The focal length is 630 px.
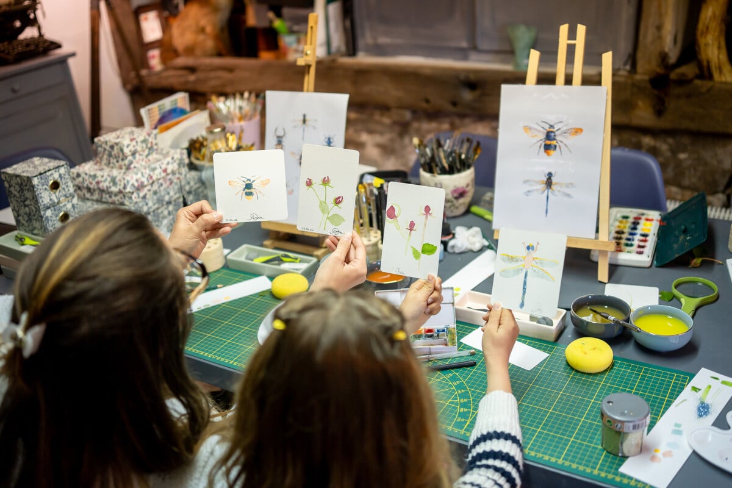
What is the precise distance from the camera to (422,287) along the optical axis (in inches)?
59.9

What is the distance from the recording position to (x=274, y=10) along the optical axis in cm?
416

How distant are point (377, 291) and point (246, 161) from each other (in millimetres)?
532

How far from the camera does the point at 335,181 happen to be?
178 centimetres

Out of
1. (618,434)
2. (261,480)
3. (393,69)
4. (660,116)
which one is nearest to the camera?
(261,480)

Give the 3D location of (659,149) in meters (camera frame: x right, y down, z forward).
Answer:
(1.49, -0.48, 3.22)

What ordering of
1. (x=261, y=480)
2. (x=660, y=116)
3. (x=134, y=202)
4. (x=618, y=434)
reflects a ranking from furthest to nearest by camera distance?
1. (x=660, y=116)
2. (x=134, y=202)
3. (x=618, y=434)
4. (x=261, y=480)

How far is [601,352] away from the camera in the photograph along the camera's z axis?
148 cm

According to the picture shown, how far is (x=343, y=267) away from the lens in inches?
60.4

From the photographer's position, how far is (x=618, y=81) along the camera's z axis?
3160mm

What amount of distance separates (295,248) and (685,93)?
6.82ft

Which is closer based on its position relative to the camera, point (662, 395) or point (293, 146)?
point (662, 395)

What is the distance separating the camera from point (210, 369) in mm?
1645

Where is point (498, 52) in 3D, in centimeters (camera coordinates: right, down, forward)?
(74, -108, 357)

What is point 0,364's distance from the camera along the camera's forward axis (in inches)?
50.8

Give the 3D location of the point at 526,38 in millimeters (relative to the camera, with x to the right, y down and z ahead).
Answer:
(851, -1090, 3354)

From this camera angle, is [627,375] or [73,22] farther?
[73,22]

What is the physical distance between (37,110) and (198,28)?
118 centimetres

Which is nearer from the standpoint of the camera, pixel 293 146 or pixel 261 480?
pixel 261 480

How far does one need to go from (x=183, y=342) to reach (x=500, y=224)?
44.0 inches

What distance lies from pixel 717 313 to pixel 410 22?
2.65 m

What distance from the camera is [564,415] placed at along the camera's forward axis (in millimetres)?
1361

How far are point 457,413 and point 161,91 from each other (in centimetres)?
383
